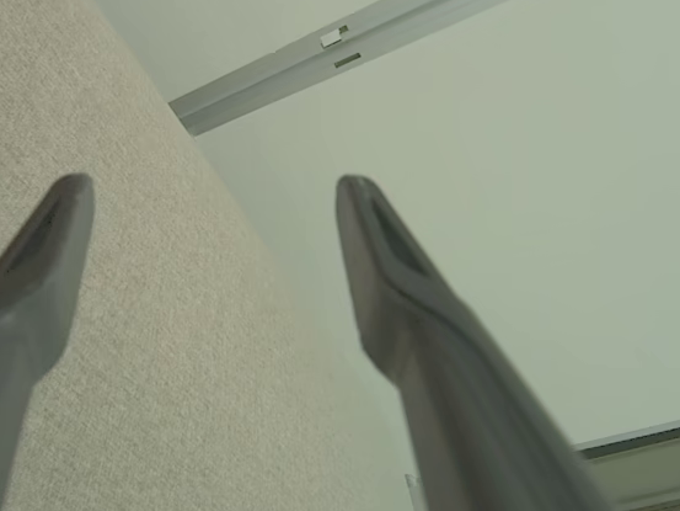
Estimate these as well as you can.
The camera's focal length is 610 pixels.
Which is farther from the spot the photo was taken from, the surface at [451, 450] or the surface at [622, 25]?
Answer:
surface at [622, 25]
Is the surface at [25, 26] nearer to the point the photo was taken from than the surface at [448, 363]? Yes or no?
Answer:
No
Out of the surface at [74, 429] and the surface at [469, 282], which one is the farther away?
Answer:
surface at [469, 282]
Give the depth of the surface at [657, 185] relative to the camera. (in cm) Digits only.
Answer:
78.4
